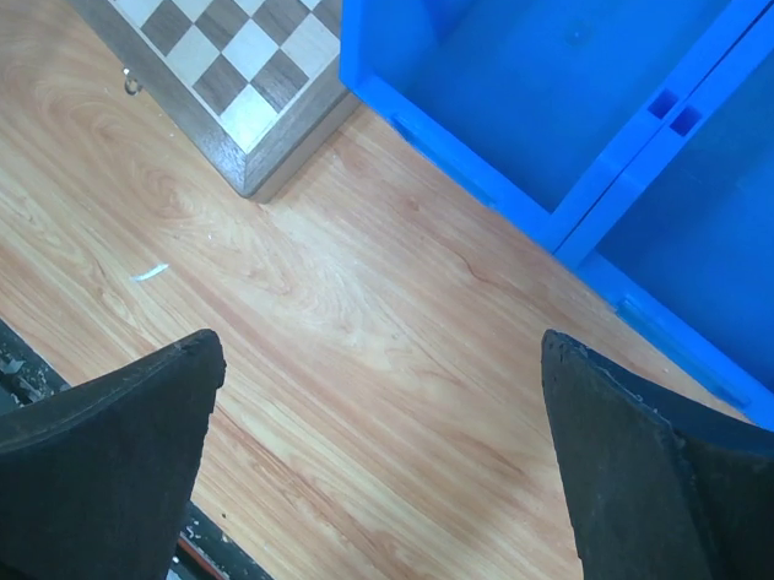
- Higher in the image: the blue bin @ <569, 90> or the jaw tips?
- the blue bin @ <569, 90>
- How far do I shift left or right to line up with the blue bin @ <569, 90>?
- right by 109 mm
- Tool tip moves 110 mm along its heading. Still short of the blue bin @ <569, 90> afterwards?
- yes
